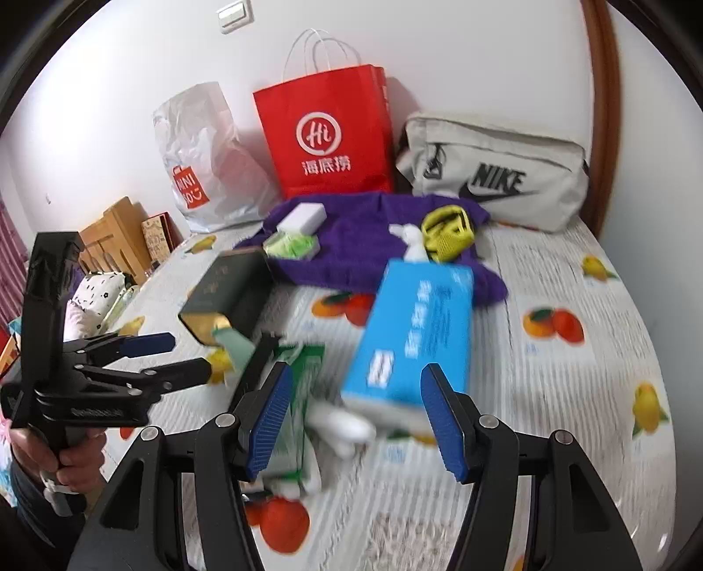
The camera sees the spot at pixel (487, 98) at a depth of 394 mm.
The spot at pixel (265, 131) has a depth from the camera of 433 mm.
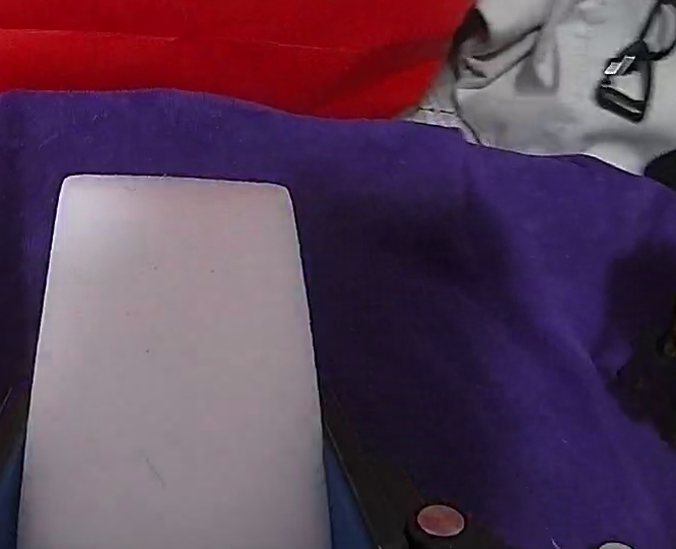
The camera sees the spot at pixel (657, 401) at a depth of 272 mm.
The spot at pixel (630, 215) has a depth from the camera of 296 mm.
